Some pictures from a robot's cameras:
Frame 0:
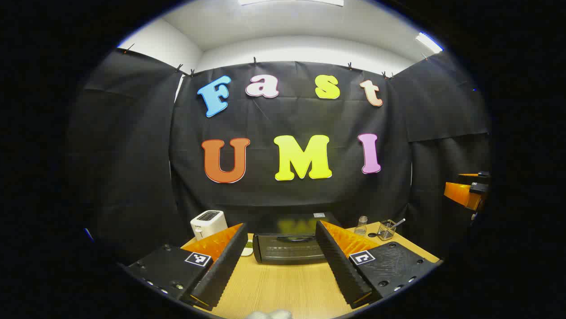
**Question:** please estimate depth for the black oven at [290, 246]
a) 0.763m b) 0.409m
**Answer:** b

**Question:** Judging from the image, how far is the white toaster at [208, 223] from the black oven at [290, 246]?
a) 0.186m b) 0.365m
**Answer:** b

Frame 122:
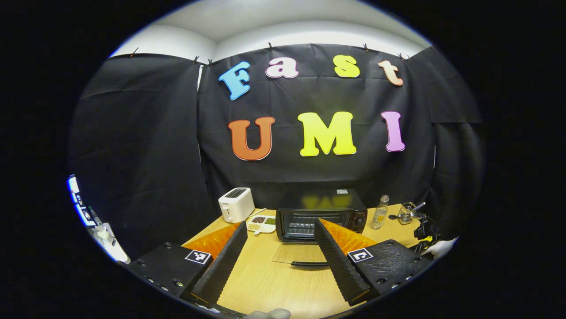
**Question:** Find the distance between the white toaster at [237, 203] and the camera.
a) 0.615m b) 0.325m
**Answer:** a

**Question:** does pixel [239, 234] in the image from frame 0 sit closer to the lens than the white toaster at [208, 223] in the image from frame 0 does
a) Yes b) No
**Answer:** a

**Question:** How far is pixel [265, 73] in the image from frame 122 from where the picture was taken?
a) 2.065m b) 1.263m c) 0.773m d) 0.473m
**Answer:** c

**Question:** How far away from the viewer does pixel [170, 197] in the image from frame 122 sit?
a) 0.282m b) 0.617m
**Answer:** b

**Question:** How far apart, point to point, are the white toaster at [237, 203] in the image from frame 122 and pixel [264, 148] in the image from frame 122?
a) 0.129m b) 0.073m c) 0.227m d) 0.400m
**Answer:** d

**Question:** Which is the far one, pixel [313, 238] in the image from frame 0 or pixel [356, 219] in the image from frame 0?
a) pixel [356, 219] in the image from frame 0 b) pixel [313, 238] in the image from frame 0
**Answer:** a

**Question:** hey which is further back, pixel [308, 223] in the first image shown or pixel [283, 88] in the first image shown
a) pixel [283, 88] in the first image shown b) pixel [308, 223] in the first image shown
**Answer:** a

